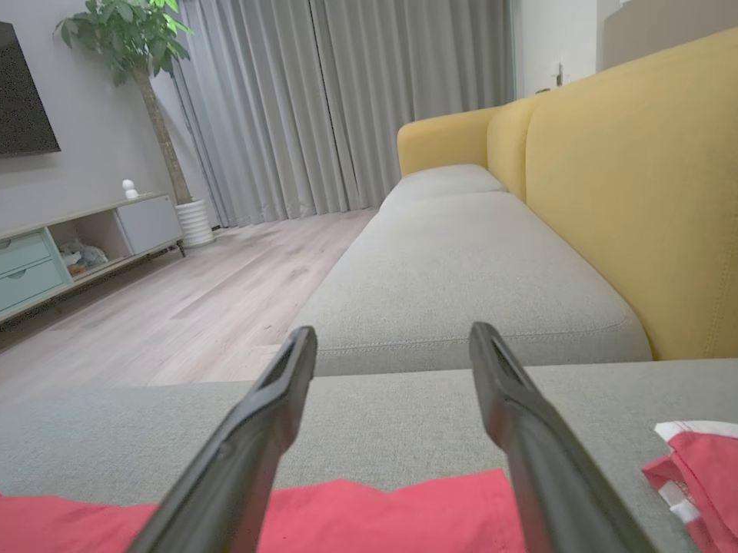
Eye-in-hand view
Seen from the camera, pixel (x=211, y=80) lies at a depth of 360.6 cm.
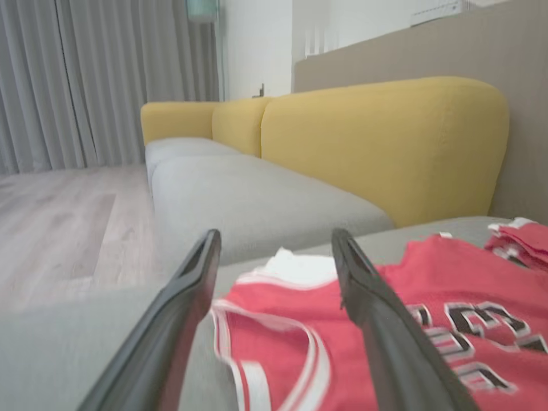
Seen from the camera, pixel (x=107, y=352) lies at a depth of 24.7 cm.
